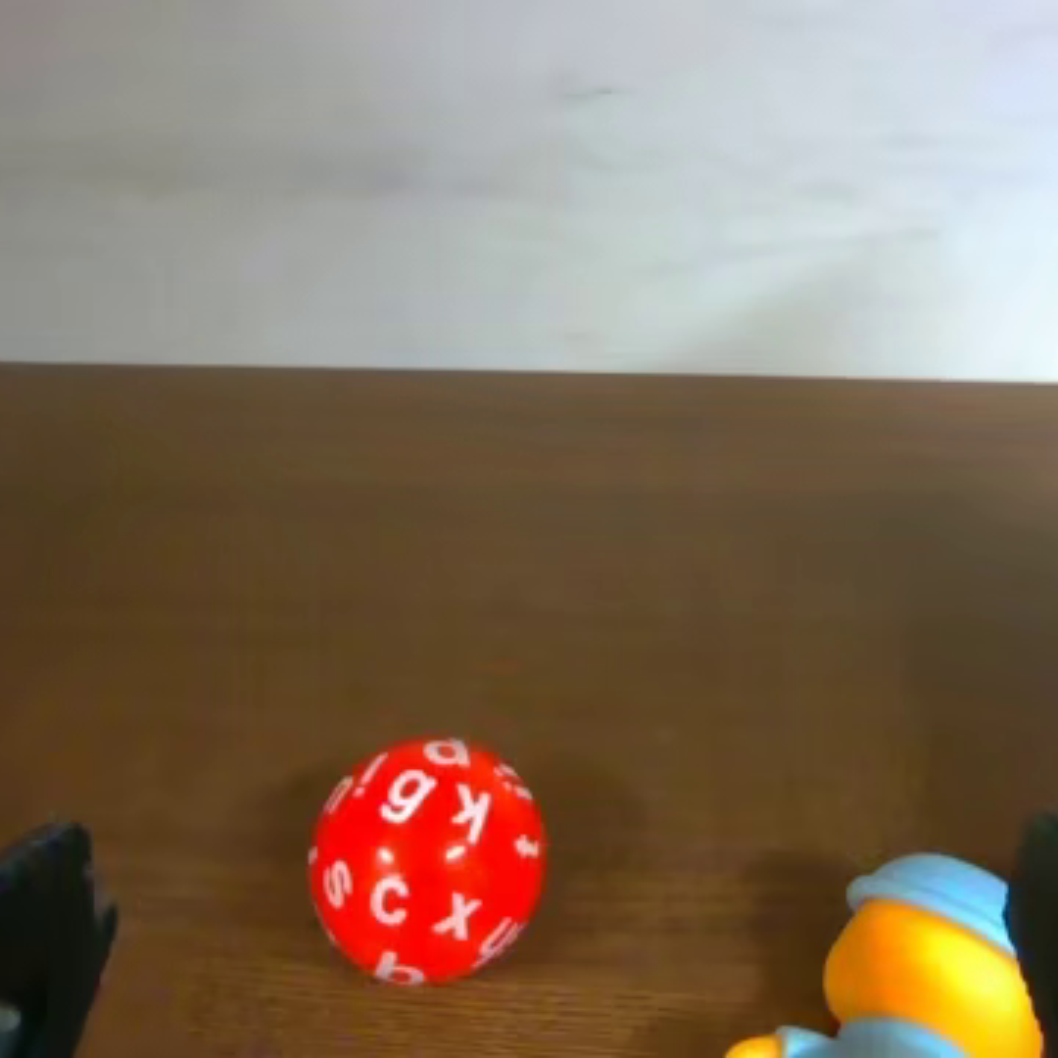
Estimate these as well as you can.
**Question:** For someone behind the camera facing the same way, is the blue cap at (927, 880) on their left-hand side?
**Answer:** no

**Question:** As the camera sees it, on which side, left or right, is the blue cap at (927, 880) free to be touched without a sideways swipe also catching the ball at (430, 833)?
**Answer:** right

